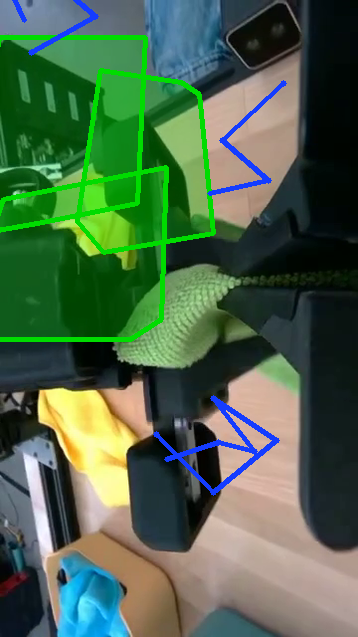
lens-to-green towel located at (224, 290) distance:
9.9 centimetres.
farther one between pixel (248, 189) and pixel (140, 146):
Pixel (248, 189).
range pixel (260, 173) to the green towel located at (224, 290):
20.7 centimetres.
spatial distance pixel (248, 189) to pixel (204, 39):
38.0 centimetres.
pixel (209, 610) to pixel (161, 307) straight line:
44.7 centimetres.
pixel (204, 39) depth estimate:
48.7 centimetres.
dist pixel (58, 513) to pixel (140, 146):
63.2 centimetres.
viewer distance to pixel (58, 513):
56.5 centimetres.
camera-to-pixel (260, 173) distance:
26.6 centimetres.
